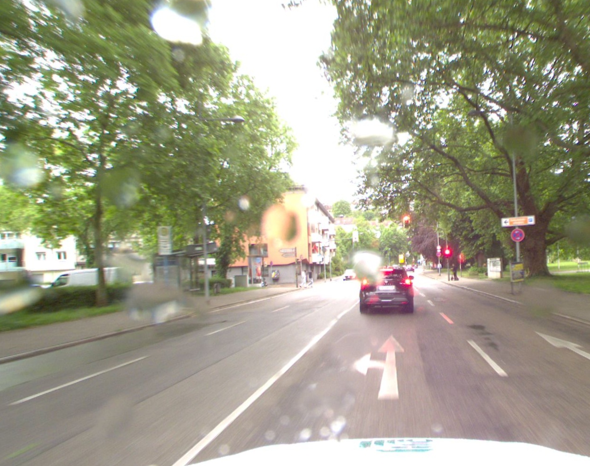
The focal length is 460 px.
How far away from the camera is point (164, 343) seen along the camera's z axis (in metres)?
11.6

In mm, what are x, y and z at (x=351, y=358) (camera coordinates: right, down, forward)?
(1007, 2113, 7652)

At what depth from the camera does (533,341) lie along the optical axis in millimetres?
8133

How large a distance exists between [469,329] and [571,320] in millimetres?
3193

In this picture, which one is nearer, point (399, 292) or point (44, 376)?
point (44, 376)

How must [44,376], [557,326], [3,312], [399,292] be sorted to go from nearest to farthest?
[44,376], [557,326], [399,292], [3,312]

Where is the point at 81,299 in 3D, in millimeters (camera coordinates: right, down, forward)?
(-9446, 3094, 23451)

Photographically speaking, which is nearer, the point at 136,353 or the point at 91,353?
the point at 136,353

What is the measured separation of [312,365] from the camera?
23.4ft

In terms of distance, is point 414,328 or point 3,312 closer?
point 414,328

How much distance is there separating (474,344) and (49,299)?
19.0 meters

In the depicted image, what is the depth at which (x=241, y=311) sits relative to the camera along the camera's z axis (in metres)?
19.9

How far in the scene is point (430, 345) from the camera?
27.9ft

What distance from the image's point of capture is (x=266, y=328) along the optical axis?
12.8 m

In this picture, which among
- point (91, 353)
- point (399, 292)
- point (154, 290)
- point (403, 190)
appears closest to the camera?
point (91, 353)

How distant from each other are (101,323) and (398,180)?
21765mm

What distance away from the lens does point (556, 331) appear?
29.9 ft

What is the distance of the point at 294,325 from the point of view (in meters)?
12.8

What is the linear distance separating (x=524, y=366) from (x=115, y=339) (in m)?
10.5

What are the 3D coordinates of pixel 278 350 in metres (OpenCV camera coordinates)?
(-0.25, 2.22, 8.82)

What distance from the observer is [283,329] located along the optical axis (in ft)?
39.7

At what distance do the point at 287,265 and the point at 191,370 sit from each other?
50.5 meters

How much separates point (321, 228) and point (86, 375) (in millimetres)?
68195
